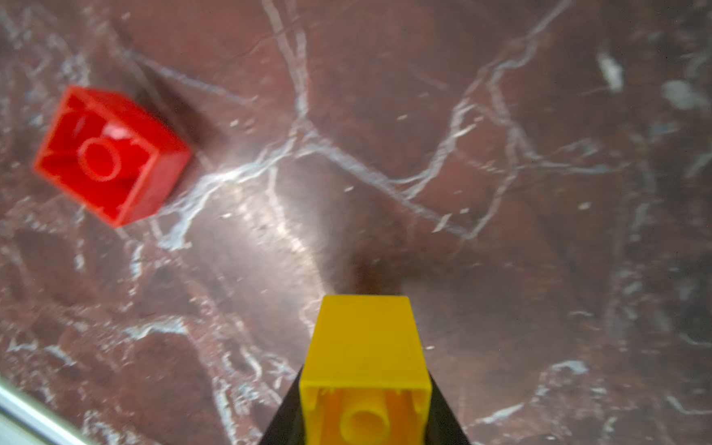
<question>Say the depth of the point at <590, 232>. Tell me briefly.</question>
<answer>Its depth is about 11.4 centimetres.</answer>
<question>What's the range from the camera to the point at <373, 82>? Tell me briefly.</question>
<answer>Somewhere near 10.4 centimetres.</answer>
<question>Between the point at <581, 381> and the point at <73, 413>, which is at greater depth? Tell me briefly.</question>
<answer>My answer is the point at <73, 413>.</answer>
<question>Of the two, the point at <685, 355> and the point at <456, 7>, which is closest to the camera? Tell me briefly.</question>
<answer>The point at <456, 7> is in front.</answer>
